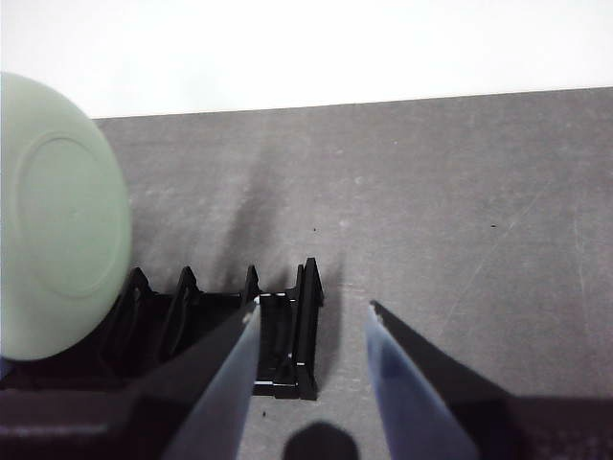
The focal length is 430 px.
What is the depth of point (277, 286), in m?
0.524
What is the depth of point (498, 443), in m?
0.058
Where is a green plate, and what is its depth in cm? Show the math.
Pixel: (57, 216)
Edges: (66, 97), (66, 349)
Size in the image = 349 - 97 = 252 px
Actual size: about 19.3 cm
Depth = focal length * actual size / size in the image = 430 * 19.3 / 252 = 32.9 cm
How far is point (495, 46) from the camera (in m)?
0.665
